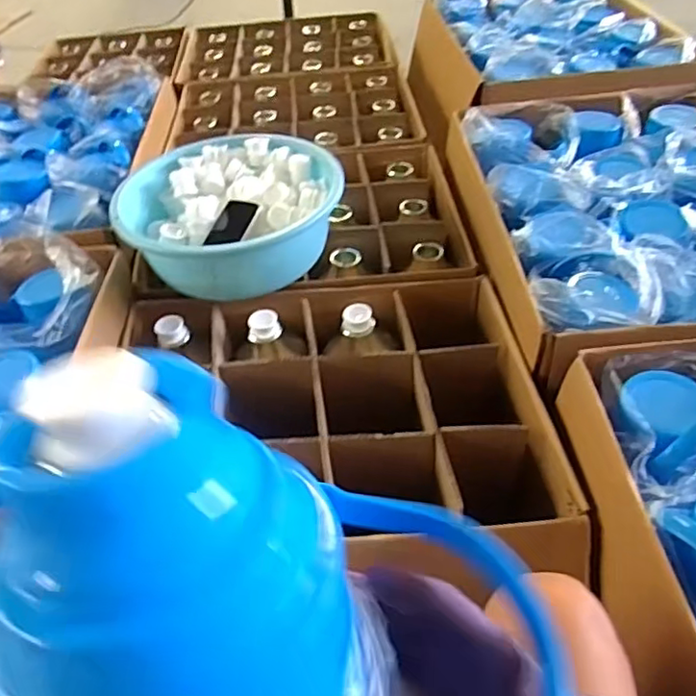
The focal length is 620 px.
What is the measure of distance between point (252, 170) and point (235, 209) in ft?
0.378

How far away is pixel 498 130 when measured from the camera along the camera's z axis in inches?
45.79

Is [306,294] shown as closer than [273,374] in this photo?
No

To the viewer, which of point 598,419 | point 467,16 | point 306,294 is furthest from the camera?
point 467,16

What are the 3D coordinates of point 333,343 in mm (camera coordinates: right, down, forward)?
(-24, -7, 993)

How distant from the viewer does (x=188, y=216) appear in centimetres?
100.9

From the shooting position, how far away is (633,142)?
1.146 m

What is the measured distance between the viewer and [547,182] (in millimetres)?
1008

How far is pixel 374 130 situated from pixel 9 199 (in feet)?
2.560

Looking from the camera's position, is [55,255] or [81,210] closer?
[55,255]

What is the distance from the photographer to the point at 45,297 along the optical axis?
96.3 cm

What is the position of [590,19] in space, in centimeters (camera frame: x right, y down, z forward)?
(63.7, -86.2, 161.9)

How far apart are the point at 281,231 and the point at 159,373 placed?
2.418 feet

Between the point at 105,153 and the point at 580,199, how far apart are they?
936 millimetres

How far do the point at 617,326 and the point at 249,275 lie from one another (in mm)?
537

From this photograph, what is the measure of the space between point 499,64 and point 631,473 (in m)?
1.051

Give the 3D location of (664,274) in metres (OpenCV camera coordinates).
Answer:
(0.432, -0.100, 0.842)

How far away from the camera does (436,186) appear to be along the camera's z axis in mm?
1341

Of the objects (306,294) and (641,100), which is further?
(641,100)

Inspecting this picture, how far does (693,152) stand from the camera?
1.078 meters

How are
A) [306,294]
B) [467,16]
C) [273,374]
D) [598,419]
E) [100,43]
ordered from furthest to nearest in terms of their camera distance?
[100,43], [467,16], [306,294], [273,374], [598,419]

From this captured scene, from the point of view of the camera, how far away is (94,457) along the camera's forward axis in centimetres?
20.7

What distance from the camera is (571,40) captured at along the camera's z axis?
155.1cm
